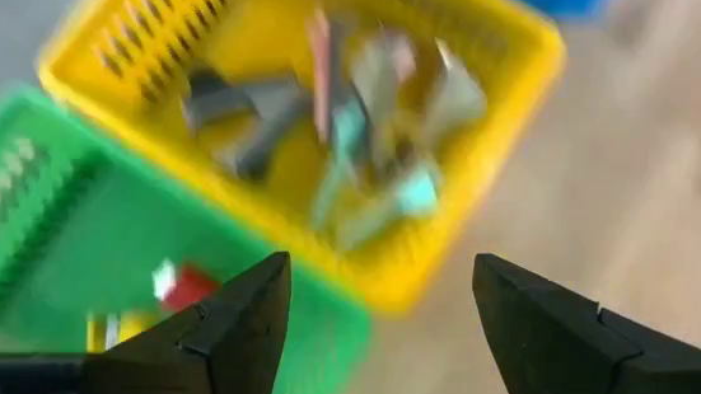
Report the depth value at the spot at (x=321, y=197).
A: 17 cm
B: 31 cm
A
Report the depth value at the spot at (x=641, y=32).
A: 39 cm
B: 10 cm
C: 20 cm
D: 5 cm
C
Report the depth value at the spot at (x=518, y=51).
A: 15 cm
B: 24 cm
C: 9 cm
A
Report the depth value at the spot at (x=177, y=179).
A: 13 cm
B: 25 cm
A
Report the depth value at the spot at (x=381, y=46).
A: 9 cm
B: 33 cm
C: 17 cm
C
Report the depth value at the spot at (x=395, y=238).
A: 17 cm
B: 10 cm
A
